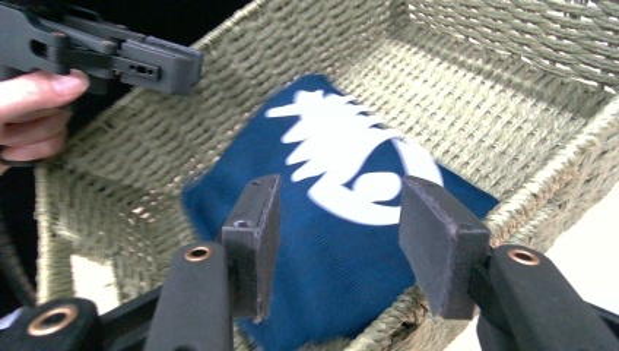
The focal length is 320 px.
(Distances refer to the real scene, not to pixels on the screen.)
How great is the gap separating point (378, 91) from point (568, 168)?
0.230 m

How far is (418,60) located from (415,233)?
29.0 centimetres

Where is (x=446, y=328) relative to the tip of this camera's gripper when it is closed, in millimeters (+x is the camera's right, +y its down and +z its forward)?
(53, 63, 30)

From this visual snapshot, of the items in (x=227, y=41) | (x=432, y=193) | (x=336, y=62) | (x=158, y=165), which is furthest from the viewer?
(x=336, y=62)

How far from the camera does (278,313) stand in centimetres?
20.0

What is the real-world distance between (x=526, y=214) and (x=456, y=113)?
18.7 centimetres

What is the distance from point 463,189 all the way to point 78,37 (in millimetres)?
240

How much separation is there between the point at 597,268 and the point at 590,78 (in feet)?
0.488

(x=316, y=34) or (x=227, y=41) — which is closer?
(x=227, y=41)

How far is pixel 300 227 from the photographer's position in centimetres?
21.5

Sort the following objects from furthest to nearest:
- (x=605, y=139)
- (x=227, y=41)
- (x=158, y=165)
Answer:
(x=158, y=165)
(x=227, y=41)
(x=605, y=139)

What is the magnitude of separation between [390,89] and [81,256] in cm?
29.6

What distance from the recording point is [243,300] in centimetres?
7.4

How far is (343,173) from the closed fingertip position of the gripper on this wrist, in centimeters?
11.8

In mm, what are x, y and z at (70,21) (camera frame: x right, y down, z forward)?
(-159, -103, 210)

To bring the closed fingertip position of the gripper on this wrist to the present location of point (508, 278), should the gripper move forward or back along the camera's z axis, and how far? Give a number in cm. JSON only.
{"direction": "back", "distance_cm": 5.3}

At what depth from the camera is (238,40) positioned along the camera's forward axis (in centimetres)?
28.0

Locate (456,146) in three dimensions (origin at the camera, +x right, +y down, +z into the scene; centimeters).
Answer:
(12.2, -2.3, 26.3)

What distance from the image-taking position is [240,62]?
291mm

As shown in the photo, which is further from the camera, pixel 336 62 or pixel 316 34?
pixel 336 62

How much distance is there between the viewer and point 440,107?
29.0 centimetres

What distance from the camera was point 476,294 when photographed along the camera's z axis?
0.069 m

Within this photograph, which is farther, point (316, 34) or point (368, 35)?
point (368, 35)

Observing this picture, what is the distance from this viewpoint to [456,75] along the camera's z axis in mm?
304

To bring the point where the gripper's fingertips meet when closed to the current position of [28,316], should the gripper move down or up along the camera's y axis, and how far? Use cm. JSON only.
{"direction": "down", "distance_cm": 1.7}

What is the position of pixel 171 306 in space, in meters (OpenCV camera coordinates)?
(-0.023, 0.022, 0.054)

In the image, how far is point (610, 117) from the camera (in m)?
0.115
